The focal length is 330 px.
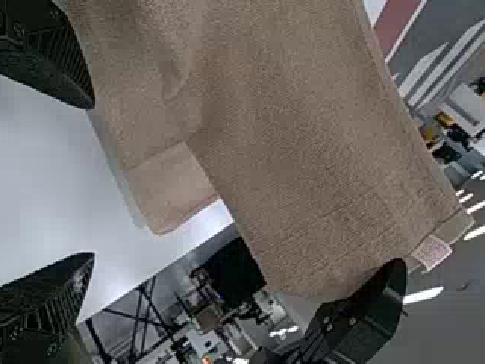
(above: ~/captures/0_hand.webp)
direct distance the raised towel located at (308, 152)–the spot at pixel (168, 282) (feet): 14.8
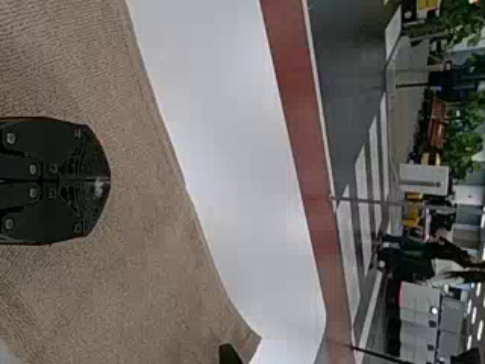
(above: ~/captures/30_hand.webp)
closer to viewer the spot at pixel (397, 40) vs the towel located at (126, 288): towel located at (126, 288)
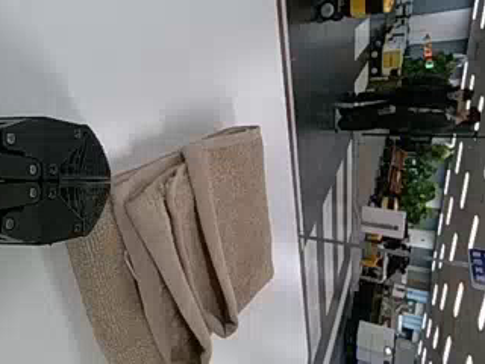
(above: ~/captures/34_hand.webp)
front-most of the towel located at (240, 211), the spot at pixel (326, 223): towel located at (240, 211)
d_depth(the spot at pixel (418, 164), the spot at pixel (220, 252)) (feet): 33.8
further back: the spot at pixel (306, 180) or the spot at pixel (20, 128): spot at pixel (306, 180)
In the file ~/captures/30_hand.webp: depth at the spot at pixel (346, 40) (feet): 12.3
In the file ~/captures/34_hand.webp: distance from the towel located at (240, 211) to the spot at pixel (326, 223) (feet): 15.6
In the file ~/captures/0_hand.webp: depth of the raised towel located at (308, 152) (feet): 0.8
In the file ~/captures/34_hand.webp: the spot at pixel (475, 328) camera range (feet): 22.5
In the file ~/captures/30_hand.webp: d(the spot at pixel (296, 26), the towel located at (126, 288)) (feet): 8.9
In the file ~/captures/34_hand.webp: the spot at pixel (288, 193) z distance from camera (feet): 1.9
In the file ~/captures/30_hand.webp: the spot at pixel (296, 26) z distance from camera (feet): 8.5
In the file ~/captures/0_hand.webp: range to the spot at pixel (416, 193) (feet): 0.8
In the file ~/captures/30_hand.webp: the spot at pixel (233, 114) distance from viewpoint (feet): 1.3
